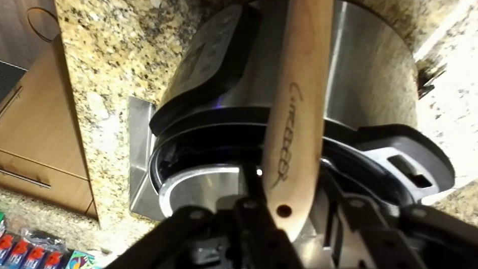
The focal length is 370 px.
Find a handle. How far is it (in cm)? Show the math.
Location: (295, 123)
Edge pixels: (274, 101), (323, 108)
Size in the image = √((323 − 274)² + (108 − 101)²) = 49 px
Real size ≈ 2.1 cm
Distance = focal length × real size / size in the image = 370 × 2.1 / 49 = 15.9 cm
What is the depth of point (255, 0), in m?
0.335
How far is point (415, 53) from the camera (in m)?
0.384
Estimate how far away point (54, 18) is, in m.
1.672
